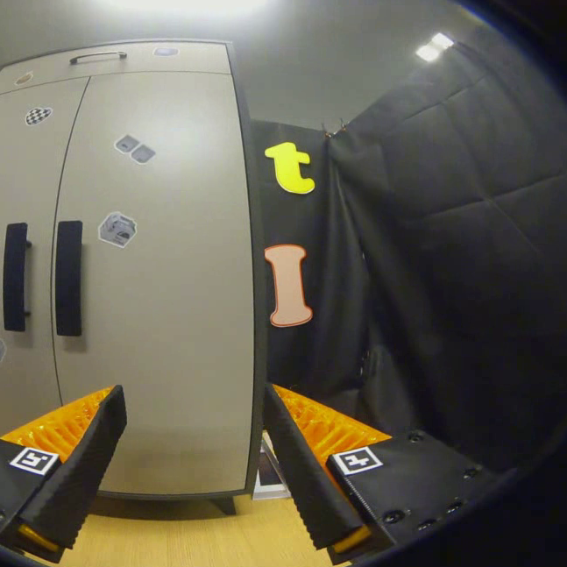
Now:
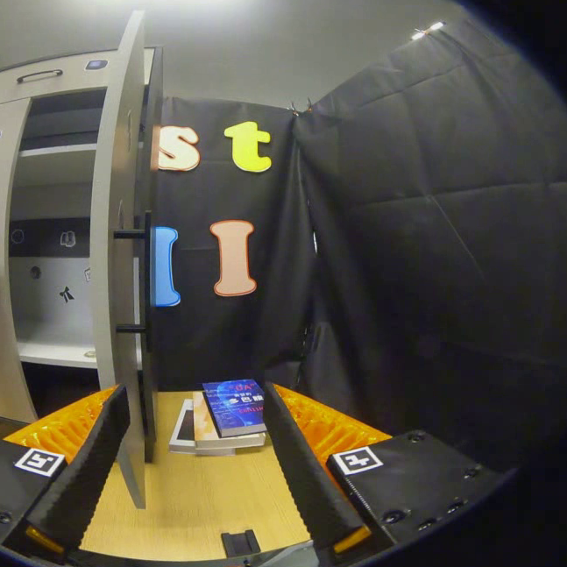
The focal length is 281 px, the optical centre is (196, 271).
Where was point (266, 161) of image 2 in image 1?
[310, 182]
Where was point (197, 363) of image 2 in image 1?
hidden
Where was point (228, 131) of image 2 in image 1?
[269, 152]
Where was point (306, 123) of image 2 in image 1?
[343, 142]
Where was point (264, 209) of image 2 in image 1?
[312, 233]
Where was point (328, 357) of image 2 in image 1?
[388, 381]
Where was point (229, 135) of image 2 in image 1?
[270, 155]
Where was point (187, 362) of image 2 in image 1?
hidden
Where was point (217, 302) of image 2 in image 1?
[275, 334]
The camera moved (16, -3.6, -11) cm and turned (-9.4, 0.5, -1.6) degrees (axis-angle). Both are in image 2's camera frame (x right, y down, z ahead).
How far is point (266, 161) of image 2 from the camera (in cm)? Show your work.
In image 1: (310, 182)
Lens distortion: too large to triangulate
Depth ≈ 99.9 cm
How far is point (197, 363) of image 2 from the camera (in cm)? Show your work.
In image 1: hidden, so can't triangulate
Depth ≈ 101.2 cm
